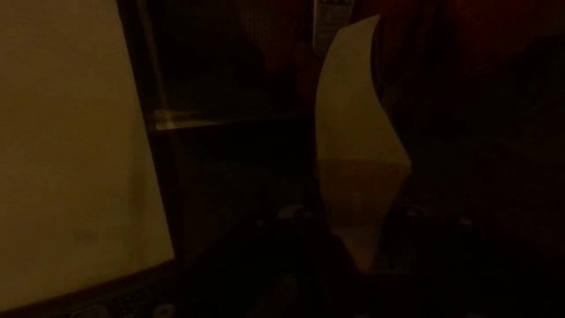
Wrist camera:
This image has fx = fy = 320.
Q: how far away is the point at column 250, row 24 from the camera in this shot
(Unit: centimetres) Answer in a sentence.
A: It's about 35.1 centimetres away.
Q: In terms of distance to the camera, which is greater: the point at column 73, row 155 or the point at column 65, row 248? Answer in a sentence.
A: The point at column 65, row 248 is further.
Q: Distance from the point at column 73, row 155 to the point at column 80, row 77 (centimetres)? Answer in a sentence.
A: It comes to 7.2 centimetres.
Q: The point at column 65, row 248 to the point at column 19, row 21, how far (centimetres)? Answer in a sentence.
A: I get 21.8 centimetres.
Q: Camera distance of the point at column 104, row 196 (centimetres)? Tell me briefly.
A: Approximately 31.7 centimetres.
Q: Please determine whether the point at column 19, row 21 is closer to the camera than the point at column 85, row 228. Yes or no?
A: yes
